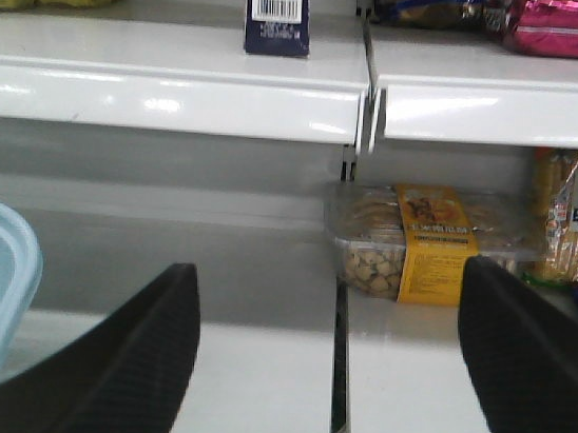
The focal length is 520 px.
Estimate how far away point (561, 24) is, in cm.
34.9
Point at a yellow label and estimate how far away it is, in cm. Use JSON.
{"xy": [425, 244], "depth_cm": 53.4}
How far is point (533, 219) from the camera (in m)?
0.615
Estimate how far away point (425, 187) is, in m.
0.662
